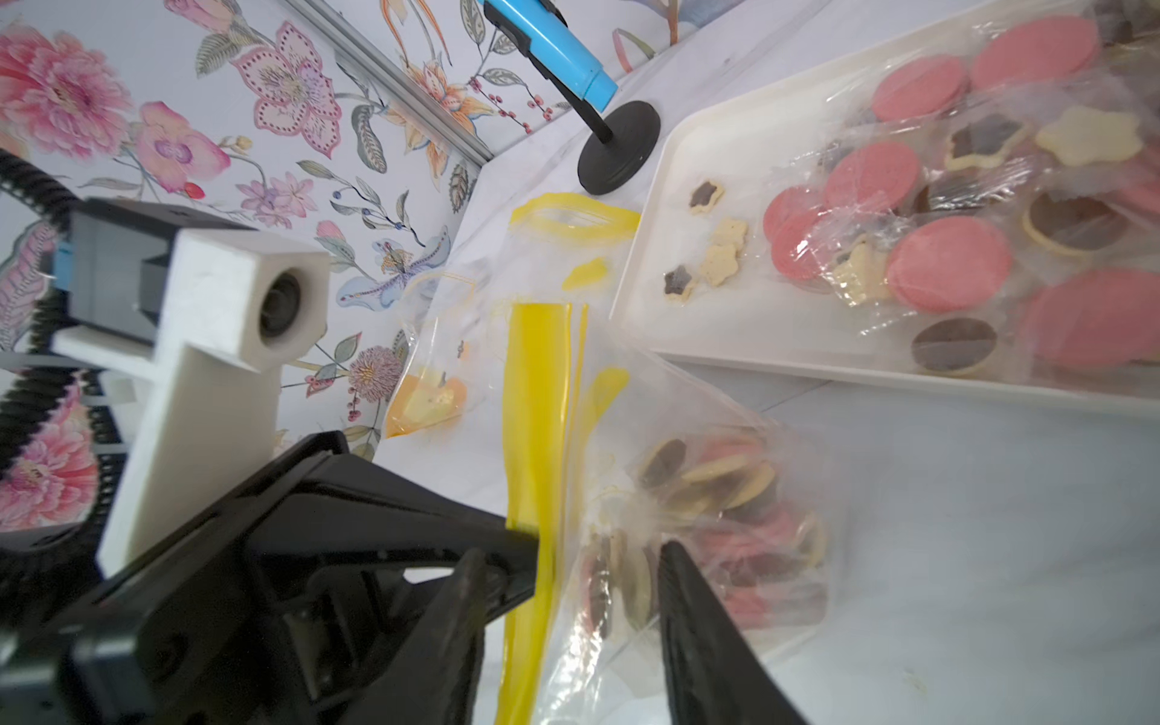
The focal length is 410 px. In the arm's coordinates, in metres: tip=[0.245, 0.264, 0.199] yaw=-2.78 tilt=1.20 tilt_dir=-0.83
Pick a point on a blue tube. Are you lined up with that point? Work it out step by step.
Blue tube: at (557, 49)
Spot straight below the gripper: (811, 613)
Offset right in the picture ~ -0.039 m
Offset up in the picture ~ 0.368 m
Picture right, in the arm's axes = (cos(yaw), sin(yaw)) = (cos(-2.78), sin(-2.78)) = (-0.935, -0.354)
Picture up, in the arm's axes = (-sin(yaw), cos(yaw)) = (0.354, -0.935)
Move = offset right * picture right + offset up * picture up = -0.039 * (-0.935, -0.354) + 0.368 * (0.354, -0.935) = (0.167, -0.330) m
Goal = tip + move = (0.245, 0.264) + (0.167, -0.330) = (0.412, -0.066) m
Distance to move = sqrt(0.167**2 + (-0.330)**2) = 0.370 m
Lined up (within 0.02 m)? 0.370 >= 0.02, so no
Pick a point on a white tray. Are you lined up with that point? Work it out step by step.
White tray: at (755, 323)
Spot straight below the gripper: (811, 613)
Offset right in the picture ~ 0.013 m, after correcting for the viewing angle (in raw pixels, the point is left of the landing spot)
Offset up in the picture ~ 0.160 m
Picture right, in the arm's axes = (cos(yaw), sin(yaw)) = (cos(-2.78), sin(-2.78)) = (-0.935, -0.354)
Picture up, in the arm's axes = (-sin(yaw), cos(yaw)) = (0.354, -0.935)
Move = offset right * picture right + offset up * picture up = 0.013 * (-0.935, -0.354) + 0.160 * (0.354, -0.935) = (0.044, -0.154) m
Goal = tip + move = (0.245, 0.264) + (0.044, -0.154) = (0.289, 0.110) m
Distance to move = sqrt(0.044**2 + (-0.154)**2) = 0.160 m
Lined up (within 0.02 m)? 0.160 >= 0.02, so no
